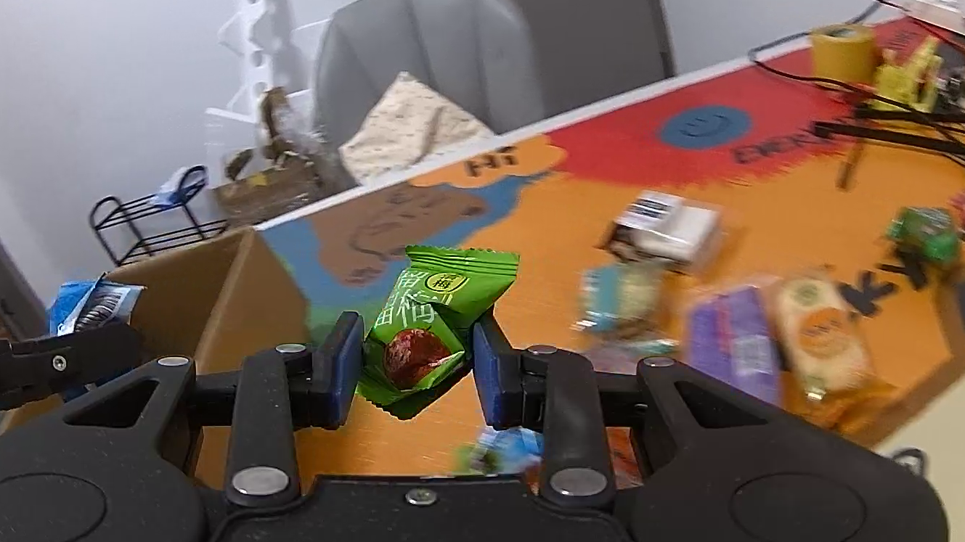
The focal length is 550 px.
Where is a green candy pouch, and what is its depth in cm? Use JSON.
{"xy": [433, 323], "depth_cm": 13.2}
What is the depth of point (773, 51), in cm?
56.0
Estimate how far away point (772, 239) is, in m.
0.306
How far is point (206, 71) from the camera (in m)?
1.997
